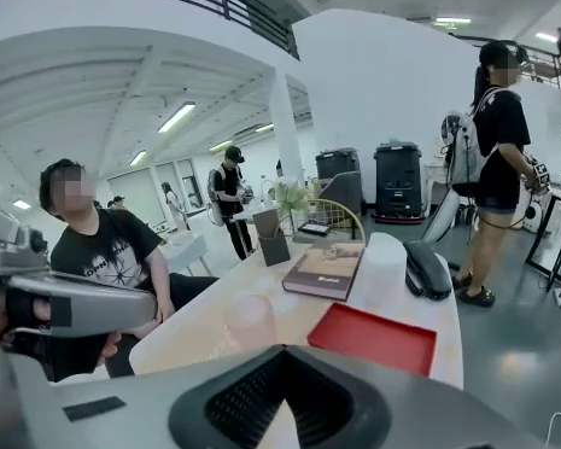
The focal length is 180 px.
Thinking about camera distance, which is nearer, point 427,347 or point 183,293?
point 427,347

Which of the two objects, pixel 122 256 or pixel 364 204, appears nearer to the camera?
pixel 122 256

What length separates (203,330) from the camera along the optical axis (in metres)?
0.35

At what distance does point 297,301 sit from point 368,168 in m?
2.94

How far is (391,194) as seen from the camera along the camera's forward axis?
220.7cm

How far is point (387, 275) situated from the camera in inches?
11.16

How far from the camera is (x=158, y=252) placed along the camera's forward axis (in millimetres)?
795

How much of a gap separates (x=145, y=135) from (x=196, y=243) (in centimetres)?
324.8

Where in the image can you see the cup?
[250, 319]

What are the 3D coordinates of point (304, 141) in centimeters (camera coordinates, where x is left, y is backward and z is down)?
(-56.9, -430.6, -202.9)

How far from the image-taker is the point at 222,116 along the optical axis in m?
3.83

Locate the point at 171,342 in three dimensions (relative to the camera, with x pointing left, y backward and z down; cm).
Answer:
(25.4, -32.9, 26.0)

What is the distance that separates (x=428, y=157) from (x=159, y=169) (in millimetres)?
6026

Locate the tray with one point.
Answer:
[372,338]

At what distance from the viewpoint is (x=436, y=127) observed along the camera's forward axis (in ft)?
6.83

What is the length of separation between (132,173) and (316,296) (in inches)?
226.96

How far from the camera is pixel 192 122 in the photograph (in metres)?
3.69

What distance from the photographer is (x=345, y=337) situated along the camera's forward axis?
0.846 feet

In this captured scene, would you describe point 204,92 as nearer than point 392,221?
No
